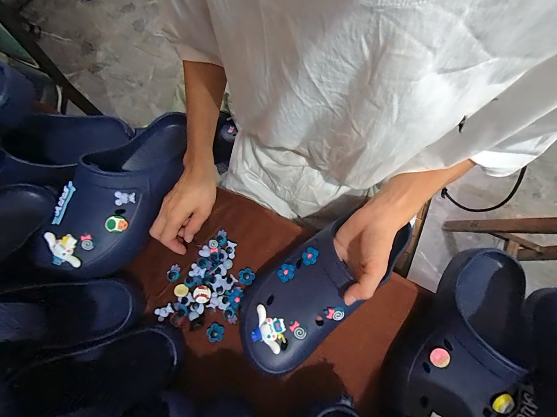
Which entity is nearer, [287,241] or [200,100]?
[200,100]

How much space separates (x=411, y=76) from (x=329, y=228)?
0.740 ft

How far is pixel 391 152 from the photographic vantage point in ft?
0.876

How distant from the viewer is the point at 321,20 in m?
0.184

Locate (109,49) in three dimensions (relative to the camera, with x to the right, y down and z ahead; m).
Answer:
(-0.871, -0.821, 1.390)

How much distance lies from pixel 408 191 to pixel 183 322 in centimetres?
36.5

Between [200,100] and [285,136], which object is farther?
[200,100]

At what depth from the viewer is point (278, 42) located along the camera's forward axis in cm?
22.2

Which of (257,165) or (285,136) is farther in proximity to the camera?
(257,165)

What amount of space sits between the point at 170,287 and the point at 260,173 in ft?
0.863

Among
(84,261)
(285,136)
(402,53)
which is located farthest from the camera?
(84,261)

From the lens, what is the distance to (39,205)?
0.442 metres

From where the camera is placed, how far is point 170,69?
1352 millimetres

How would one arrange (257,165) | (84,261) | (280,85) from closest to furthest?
(280,85) < (84,261) < (257,165)

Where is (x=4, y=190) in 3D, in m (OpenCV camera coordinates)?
(-0.421, -0.027, 0.414)

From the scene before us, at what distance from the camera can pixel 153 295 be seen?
0.415m

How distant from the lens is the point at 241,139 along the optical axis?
0.572 metres

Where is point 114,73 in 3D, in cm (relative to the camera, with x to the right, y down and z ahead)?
(-79.1, -65.5, 129.9)

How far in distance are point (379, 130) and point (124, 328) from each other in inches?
16.23

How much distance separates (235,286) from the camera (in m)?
0.416

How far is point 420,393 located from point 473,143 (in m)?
0.306

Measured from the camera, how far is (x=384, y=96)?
21.1 cm

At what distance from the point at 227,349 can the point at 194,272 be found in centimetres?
12.4
